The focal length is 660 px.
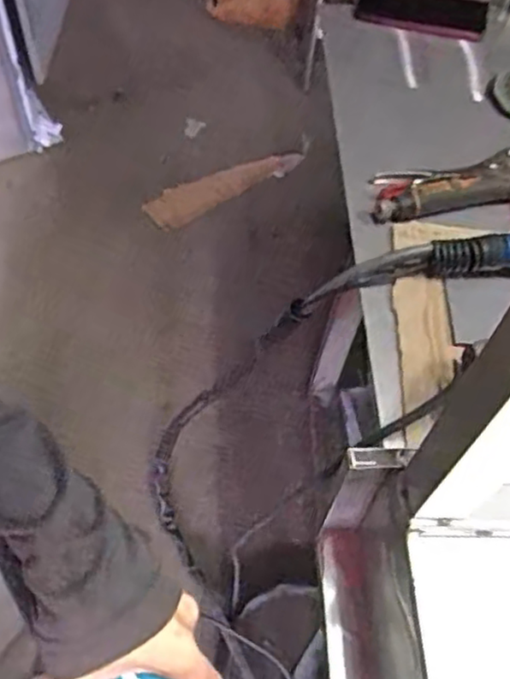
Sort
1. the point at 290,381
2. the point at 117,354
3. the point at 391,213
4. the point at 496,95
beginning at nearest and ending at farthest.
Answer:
the point at 391,213 → the point at 496,95 → the point at 290,381 → the point at 117,354

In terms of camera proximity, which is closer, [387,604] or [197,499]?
[387,604]

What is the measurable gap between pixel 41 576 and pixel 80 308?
4.490 feet

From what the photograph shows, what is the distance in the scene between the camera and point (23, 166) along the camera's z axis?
5.865ft

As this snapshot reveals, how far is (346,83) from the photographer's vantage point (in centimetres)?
88.3

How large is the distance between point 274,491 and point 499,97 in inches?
33.61

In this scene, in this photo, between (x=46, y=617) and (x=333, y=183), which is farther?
(x=333, y=183)

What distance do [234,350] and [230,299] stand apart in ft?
0.564

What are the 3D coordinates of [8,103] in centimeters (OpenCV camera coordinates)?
(-63.5, -60.6, 169.0)

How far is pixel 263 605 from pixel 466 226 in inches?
33.43

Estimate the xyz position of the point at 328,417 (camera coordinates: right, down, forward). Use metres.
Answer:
(0.148, 0.164, 1.383)

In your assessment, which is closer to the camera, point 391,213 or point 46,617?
point 46,617

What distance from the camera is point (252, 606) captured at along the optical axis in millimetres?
1229

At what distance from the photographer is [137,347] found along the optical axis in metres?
1.581

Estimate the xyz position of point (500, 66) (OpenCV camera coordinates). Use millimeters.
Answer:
(268, -300, 776)

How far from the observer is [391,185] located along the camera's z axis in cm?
66.8

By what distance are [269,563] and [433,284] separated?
809 mm

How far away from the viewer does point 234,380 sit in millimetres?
1443

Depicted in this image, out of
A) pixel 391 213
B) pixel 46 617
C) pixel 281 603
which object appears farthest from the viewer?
pixel 281 603

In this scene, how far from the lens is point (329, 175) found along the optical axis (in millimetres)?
1807

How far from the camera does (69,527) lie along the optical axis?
0.343 meters

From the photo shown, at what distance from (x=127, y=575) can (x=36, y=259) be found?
1461mm

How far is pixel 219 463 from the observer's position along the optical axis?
1376 millimetres
